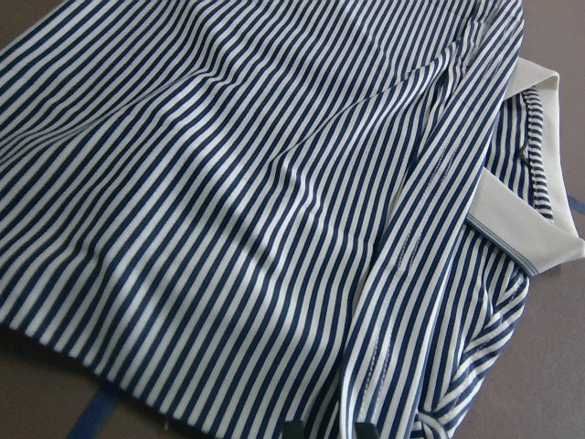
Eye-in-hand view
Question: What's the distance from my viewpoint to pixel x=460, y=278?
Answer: 0.242 m

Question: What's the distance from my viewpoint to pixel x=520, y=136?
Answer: 0.304 m

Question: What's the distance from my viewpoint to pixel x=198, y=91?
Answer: 0.249 m

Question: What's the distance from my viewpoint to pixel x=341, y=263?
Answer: 0.225 m

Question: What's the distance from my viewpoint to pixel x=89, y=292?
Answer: 0.185 m

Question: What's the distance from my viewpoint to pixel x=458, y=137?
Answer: 0.282 m

